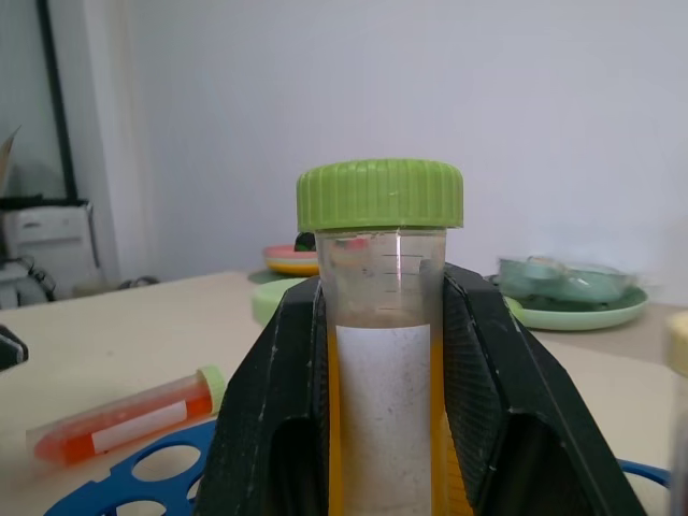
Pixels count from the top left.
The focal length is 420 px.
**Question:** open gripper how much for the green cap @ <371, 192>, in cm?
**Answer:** About 1.2 centimetres

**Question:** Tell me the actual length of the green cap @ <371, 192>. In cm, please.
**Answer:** About 3.2 centimetres

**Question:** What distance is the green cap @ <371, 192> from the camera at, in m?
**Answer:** About 0.072 metres

